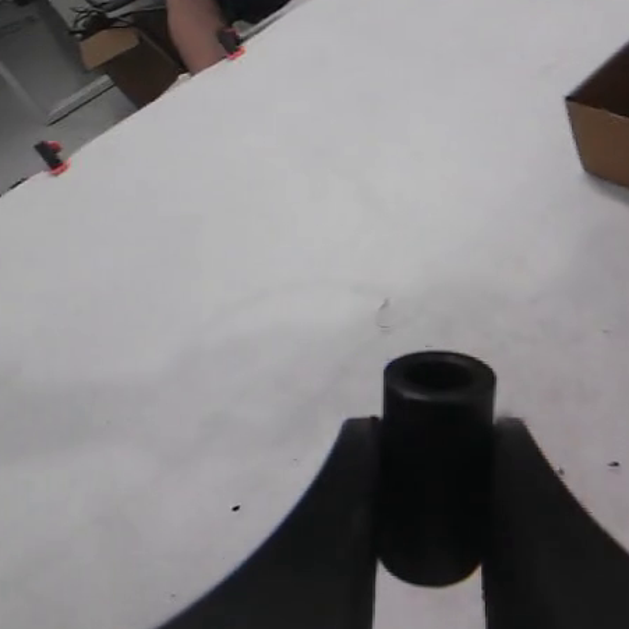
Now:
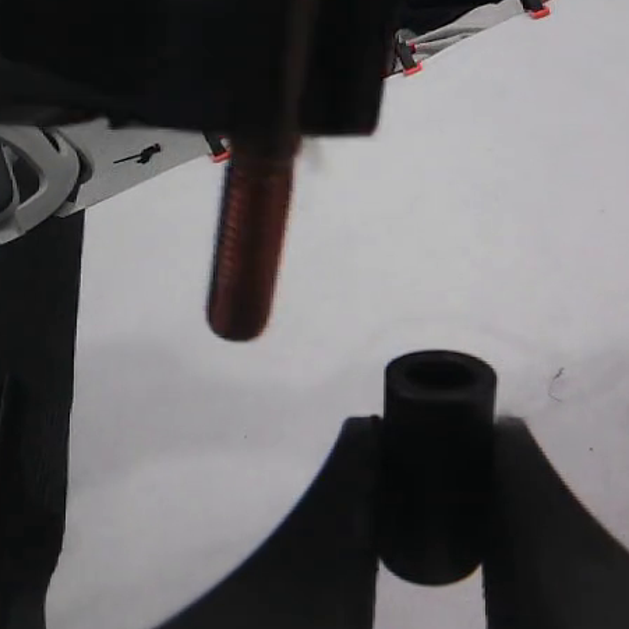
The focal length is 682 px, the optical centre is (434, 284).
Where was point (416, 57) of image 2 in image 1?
[240, 40]
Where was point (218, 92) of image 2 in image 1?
moved
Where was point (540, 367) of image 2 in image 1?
[369, 304]
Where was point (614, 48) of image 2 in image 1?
[418, 4]
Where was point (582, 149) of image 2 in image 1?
[395, 103]
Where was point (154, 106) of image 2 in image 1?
moved
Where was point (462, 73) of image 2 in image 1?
[283, 49]
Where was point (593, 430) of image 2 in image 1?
[416, 347]
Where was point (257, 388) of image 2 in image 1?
[114, 379]
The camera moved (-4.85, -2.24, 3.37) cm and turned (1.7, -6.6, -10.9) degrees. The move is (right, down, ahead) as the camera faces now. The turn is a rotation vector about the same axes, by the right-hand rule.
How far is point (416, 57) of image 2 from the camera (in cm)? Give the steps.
Same point in image 1: (240, 40)
Lens distortion: small
With the camera's turn undone = (240, 40) rotated by (-1.7, 6.6, 10.9) degrees = (369, 44)
Shift in x = 369 - 416 = -47 px
Pixels from centre = 369 - 434 = -65 px
Depth = (focal length * move right - pixels from centre * move ahead) / shift = (682 * (-4.85) - (-65) * 3.37) / (-47) = (-3307.7 - (-219.05)) / (-47) = -3088.65 / (-47) = 65.7 cm
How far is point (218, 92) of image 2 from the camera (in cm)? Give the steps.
Same point in image 1: it moved, so can't triangulate
Depth by eye ≈ 8.9 cm
